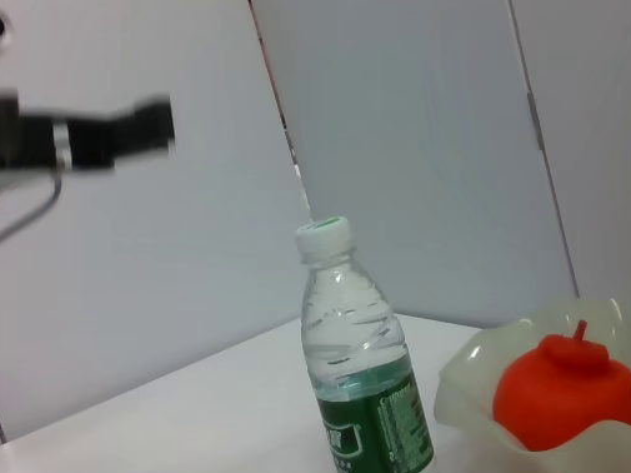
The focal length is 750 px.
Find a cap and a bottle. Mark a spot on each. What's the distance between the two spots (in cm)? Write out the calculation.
Cap: pixel (321, 240), depth ≈ 42.5 cm
Bottle: pixel (352, 335), depth ≈ 42.2 cm
Gap across the image ≈ 5.6 cm
Depth gap = 42.5 − 42.2 = 0.3 cm
Straight-line distance = √(gap across the image² + depth gap²) = √(5.6² + 0.3²) = 5.6 cm
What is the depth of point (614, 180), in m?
0.55
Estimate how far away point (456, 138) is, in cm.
68.7
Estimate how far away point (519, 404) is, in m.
0.45
